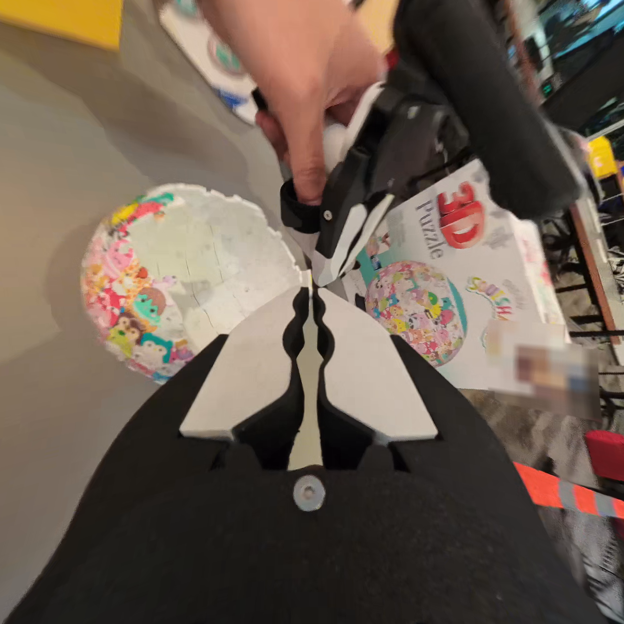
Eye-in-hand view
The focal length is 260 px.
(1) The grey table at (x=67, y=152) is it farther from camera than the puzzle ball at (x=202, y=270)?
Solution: yes
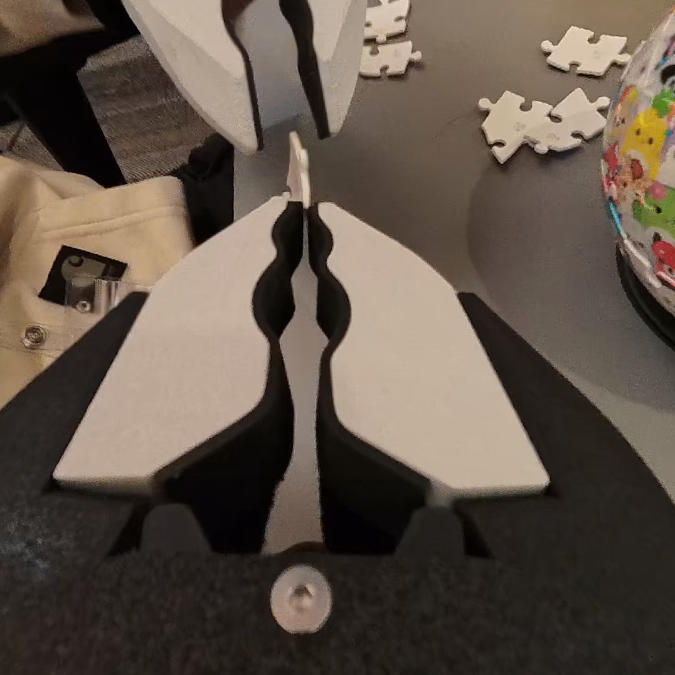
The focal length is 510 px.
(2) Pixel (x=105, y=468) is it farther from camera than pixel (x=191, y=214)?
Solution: no
